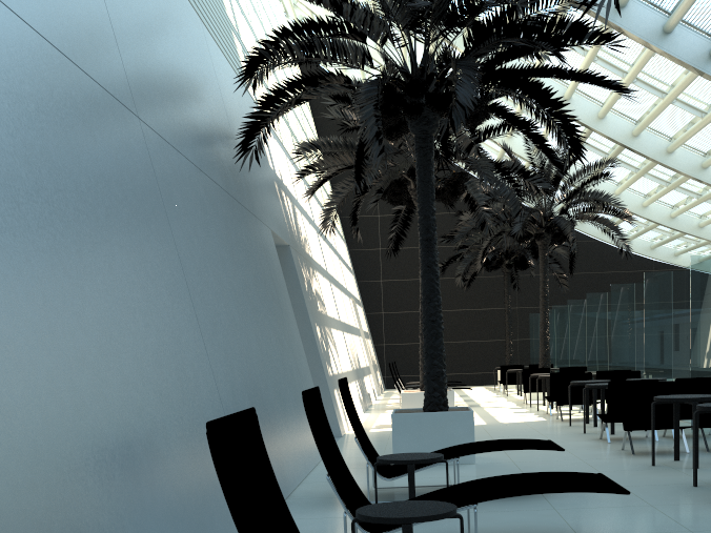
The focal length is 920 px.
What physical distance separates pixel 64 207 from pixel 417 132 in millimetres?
7176

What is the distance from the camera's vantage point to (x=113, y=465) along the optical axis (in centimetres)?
452

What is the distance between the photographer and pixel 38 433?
151 inches

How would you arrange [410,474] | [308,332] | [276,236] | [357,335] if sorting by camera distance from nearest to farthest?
1. [410,474]
2. [276,236]
3. [308,332]
4. [357,335]

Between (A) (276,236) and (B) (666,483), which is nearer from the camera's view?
(B) (666,483)

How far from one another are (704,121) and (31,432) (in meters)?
19.4

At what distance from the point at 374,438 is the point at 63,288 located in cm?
1055

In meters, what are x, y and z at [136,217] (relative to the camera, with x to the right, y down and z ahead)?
(-1.46, -0.30, 6.49)

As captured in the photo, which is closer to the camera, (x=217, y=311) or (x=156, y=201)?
(x=156, y=201)

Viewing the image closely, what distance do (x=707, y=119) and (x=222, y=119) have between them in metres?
12.4

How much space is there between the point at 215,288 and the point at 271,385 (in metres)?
1.81

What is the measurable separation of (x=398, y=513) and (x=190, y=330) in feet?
9.25

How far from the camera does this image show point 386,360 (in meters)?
36.1

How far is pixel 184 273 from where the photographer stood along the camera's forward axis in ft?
24.2

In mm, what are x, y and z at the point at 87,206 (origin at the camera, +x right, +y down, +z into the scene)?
(-1504, -312, 5505)

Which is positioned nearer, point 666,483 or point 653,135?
point 666,483

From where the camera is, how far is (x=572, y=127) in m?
11.2

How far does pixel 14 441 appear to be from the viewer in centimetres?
359

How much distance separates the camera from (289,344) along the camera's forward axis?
12.2 metres

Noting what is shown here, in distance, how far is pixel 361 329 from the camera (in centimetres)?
3127

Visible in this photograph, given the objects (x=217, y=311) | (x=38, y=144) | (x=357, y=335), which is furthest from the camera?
(x=357, y=335)

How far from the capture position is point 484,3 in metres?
10.5

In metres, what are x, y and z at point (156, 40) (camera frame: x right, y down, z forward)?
(-1.80, -2.00, 9.21)
